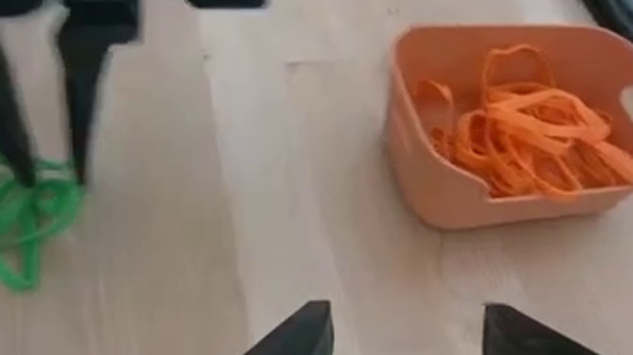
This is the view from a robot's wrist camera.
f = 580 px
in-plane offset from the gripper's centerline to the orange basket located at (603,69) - right by 138 millimetres and up by 24 millimetres
